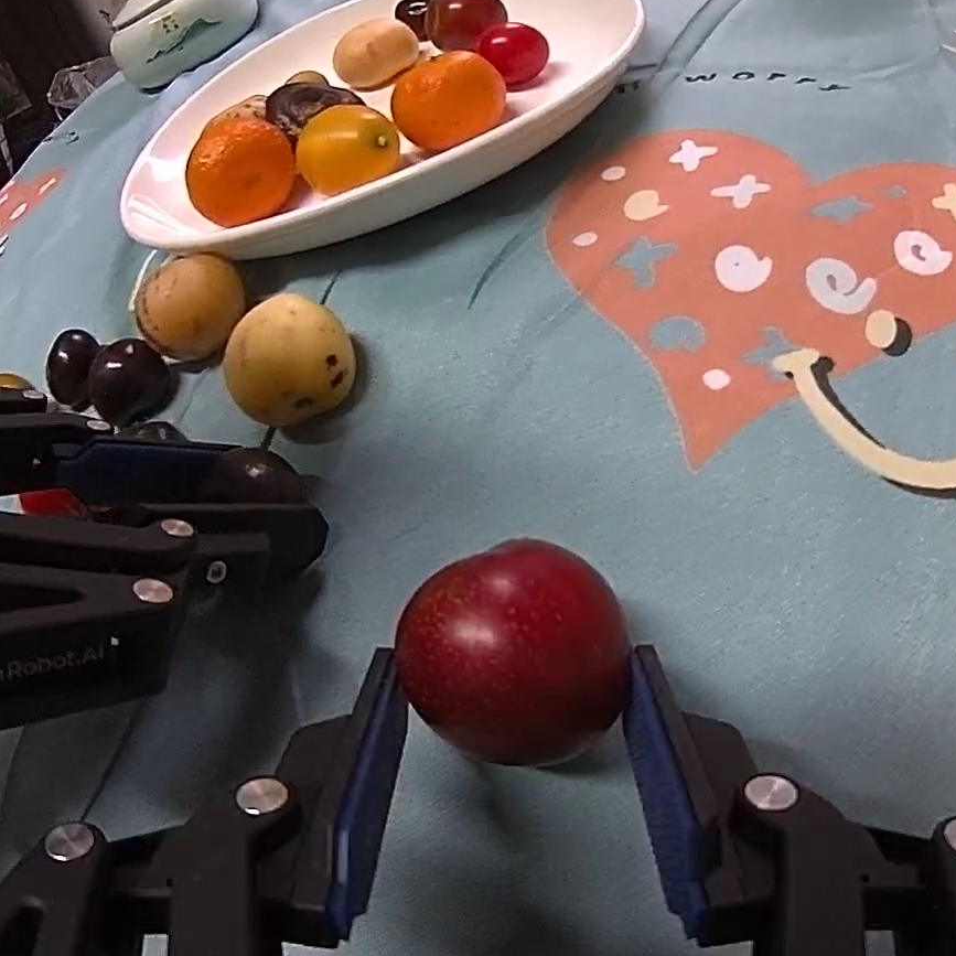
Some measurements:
Left/right direction to push the orange fruit at x=243, y=160 to the white plate at x=592, y=21: right.
The photo shows the round red fruit at x=513, y=648, relative to the orange fruit at x=243, y=160, on the right.
With the round red fruit at x=513, y=648 as reference, camera depth of the white plate at x=592, y=21: farther.
